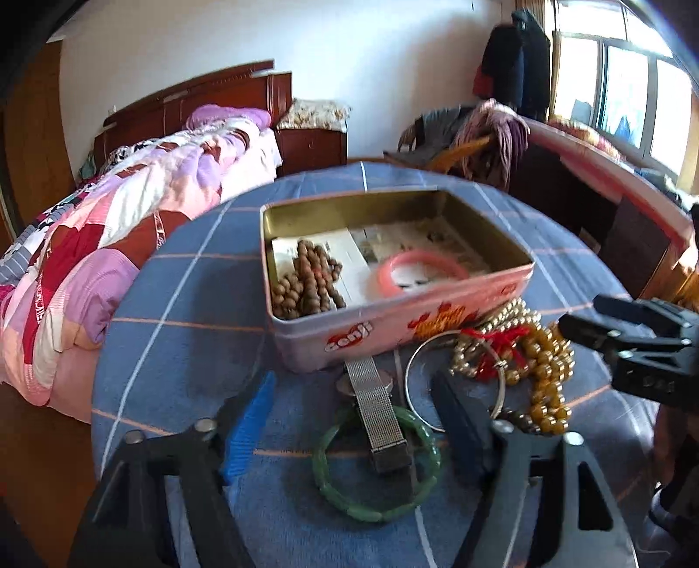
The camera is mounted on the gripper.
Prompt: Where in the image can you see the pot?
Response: No pot in view, so I can't say.

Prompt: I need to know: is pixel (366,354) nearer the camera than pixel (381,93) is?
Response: Yes

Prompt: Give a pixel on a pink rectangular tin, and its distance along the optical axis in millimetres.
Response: (392,323), 153 mm

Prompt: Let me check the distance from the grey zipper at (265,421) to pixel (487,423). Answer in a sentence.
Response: I can't spot any grey zipper.

